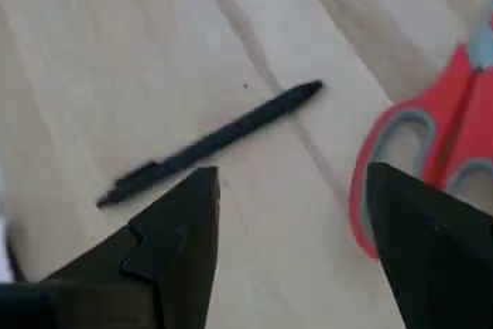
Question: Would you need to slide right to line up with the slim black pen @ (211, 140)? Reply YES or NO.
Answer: NO

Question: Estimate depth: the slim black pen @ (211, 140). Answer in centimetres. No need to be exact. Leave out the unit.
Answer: 24

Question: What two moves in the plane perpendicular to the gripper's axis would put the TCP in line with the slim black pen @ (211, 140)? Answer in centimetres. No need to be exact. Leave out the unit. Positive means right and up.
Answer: (-3, -5)

